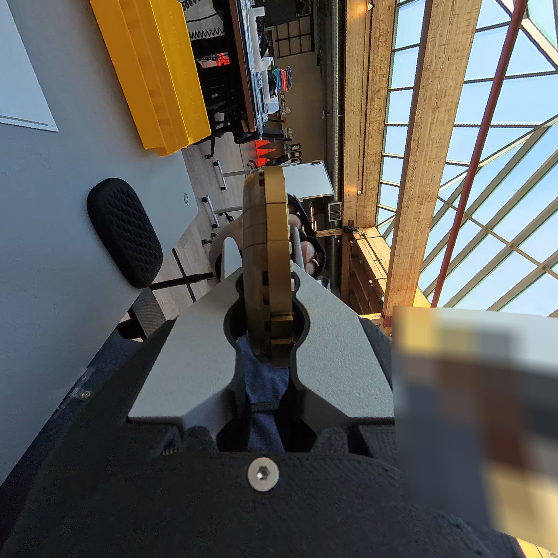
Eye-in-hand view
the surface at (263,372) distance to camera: 43.7 cm.
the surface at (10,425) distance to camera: 24.6 cm.
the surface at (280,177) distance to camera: 10.7 cm.
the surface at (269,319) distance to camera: 10.3 cm.
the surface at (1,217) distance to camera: 26.4 cm.
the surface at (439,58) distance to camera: 357.9 cm.
